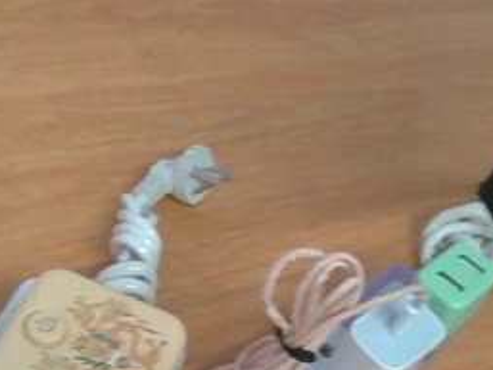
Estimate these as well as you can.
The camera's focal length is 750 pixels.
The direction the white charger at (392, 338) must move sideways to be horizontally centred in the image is left.
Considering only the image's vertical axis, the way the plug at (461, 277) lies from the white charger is up.
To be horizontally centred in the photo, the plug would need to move left.
